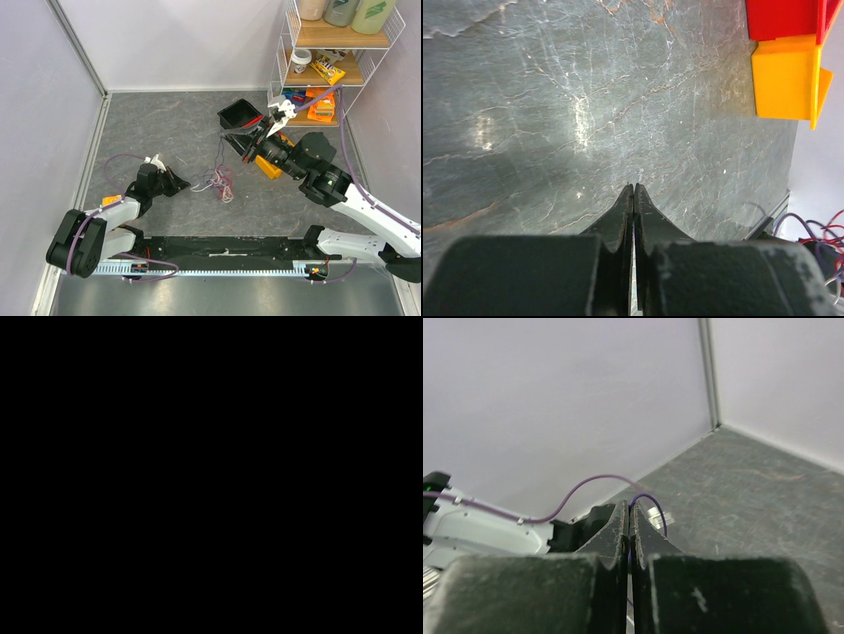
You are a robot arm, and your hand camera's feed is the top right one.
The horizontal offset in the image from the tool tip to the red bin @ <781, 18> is 6 inches right.
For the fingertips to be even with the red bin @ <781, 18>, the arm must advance 9 inches.
